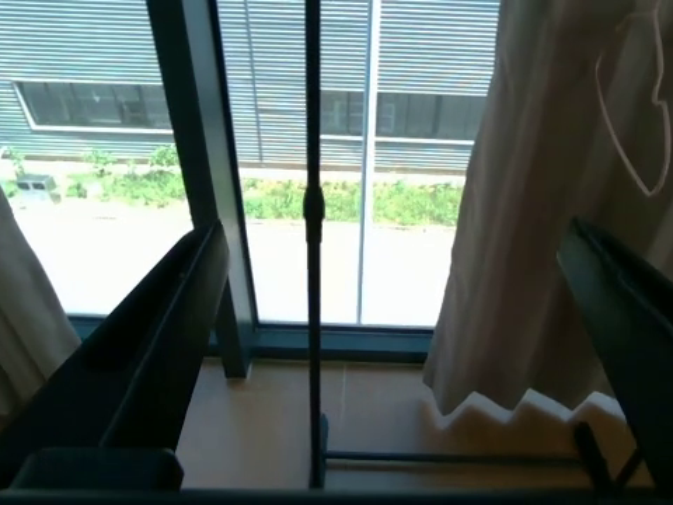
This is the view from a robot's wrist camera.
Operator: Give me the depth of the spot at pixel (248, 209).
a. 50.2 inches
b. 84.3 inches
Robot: a. 50.2 inches
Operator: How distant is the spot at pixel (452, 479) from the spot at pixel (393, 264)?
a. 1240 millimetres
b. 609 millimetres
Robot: b. 609 millimetres
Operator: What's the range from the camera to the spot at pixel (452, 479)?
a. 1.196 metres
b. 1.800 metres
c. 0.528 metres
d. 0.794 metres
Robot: a. 1.196 metres
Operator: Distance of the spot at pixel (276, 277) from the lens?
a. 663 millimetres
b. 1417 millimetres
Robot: b. 1417 millimetres
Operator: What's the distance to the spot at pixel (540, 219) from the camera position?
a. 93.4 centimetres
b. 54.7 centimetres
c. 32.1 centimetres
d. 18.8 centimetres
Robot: a. 93.4 centimetres
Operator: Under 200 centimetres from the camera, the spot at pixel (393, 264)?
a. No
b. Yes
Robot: b. Yes
